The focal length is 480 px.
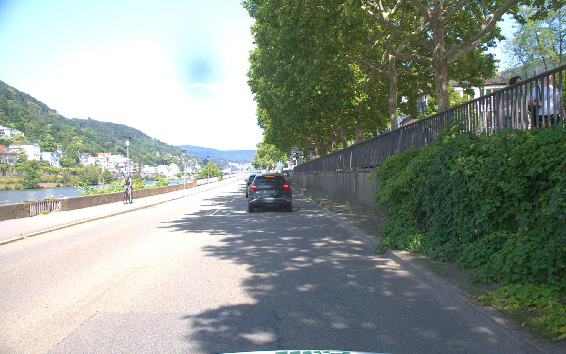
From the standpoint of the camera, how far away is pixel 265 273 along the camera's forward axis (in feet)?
24.3

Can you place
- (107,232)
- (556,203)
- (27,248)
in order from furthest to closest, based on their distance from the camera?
(107,232) > (27,248) > (556,203)

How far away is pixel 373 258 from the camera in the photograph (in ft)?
28.2

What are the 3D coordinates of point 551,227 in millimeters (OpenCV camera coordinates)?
(3057, 592, 5525)

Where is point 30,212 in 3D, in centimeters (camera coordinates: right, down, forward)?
(-1046, 149, 1933)

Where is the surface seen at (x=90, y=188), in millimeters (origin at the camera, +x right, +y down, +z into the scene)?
(-12577, 904, 30363)

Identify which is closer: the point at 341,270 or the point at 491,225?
the point at 491,225

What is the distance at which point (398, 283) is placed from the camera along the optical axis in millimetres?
6678

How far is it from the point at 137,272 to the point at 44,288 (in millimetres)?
1428

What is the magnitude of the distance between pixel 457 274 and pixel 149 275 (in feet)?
15.0

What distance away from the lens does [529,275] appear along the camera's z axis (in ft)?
18.2

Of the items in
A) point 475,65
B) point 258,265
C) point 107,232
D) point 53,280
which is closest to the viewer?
point 53,280

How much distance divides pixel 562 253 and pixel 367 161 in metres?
12.4

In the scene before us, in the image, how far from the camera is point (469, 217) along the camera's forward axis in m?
7.17

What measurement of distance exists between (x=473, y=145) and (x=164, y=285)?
4.93 meters

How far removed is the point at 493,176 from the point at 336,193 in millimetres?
18482

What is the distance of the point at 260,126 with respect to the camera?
76965 mm

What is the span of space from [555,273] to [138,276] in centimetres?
578

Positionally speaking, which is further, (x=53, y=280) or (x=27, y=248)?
(x=27, y=248)

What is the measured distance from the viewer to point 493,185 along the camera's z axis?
660cm

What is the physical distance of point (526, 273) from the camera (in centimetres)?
558

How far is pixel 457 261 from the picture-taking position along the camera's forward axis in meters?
7.20

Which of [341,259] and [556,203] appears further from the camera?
[341,259]
